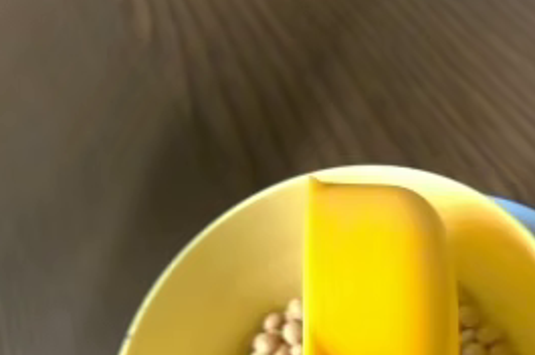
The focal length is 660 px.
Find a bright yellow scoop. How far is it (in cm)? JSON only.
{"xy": [376, 313], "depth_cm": 12.8}
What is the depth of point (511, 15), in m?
0.293
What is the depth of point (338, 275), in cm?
13.0
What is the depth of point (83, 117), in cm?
38.1
